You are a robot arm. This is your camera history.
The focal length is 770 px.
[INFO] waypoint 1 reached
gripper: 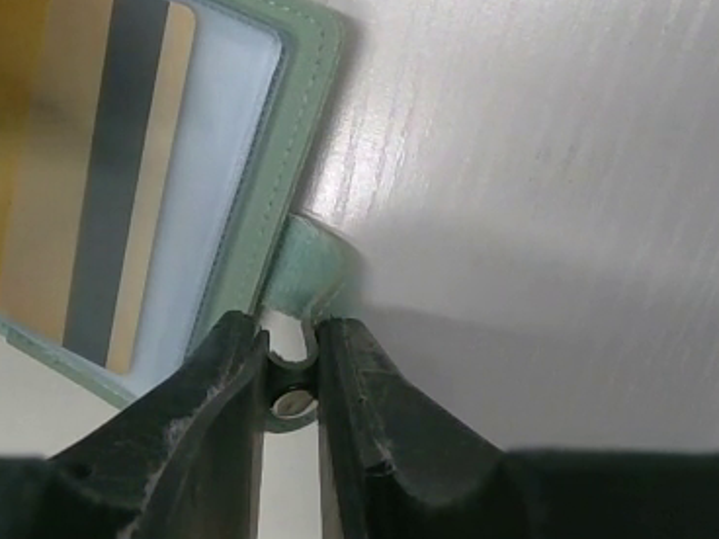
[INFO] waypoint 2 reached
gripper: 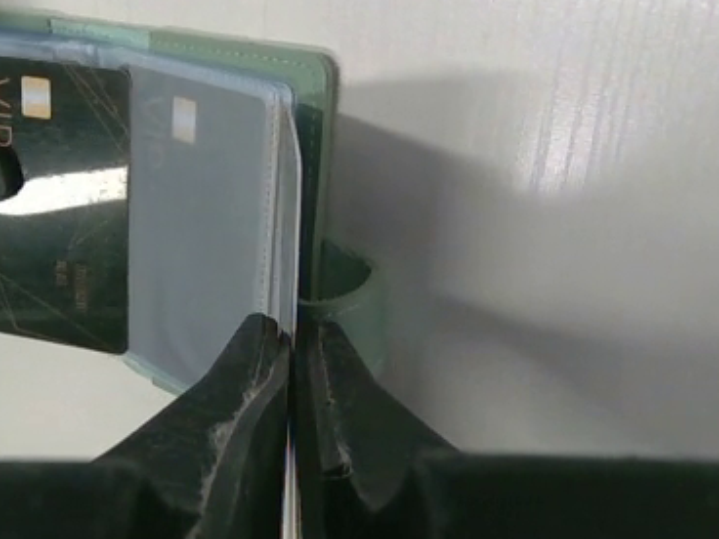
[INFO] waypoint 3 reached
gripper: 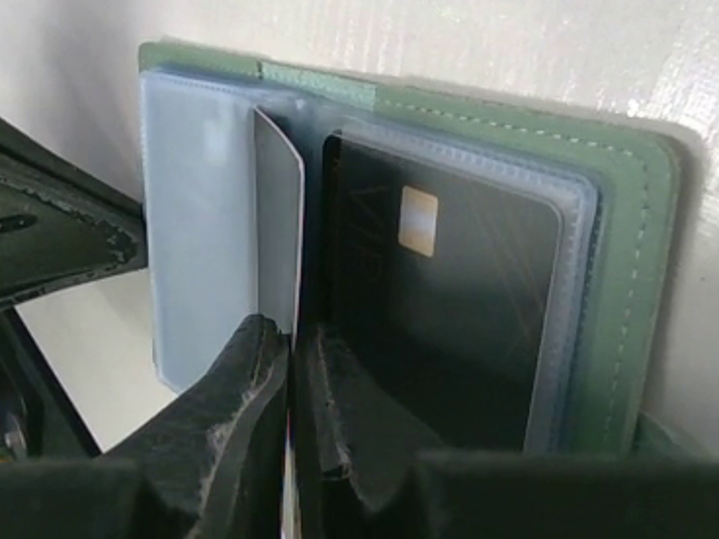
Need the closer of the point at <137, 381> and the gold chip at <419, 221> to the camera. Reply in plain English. The gold chip at <419, 221>, it seems.
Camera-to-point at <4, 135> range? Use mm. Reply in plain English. It's roughly 213 mm from the lens.
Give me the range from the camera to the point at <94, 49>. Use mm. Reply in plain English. 234 mm.
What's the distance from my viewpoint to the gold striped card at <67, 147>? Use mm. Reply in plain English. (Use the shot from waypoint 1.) Depth: 163 mm.
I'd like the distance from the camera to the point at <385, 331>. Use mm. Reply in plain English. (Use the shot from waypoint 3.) It's about 152 mm away.
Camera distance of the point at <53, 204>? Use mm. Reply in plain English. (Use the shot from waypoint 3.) 205 mm, roughly.
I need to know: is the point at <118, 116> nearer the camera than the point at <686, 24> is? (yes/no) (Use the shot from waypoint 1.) no
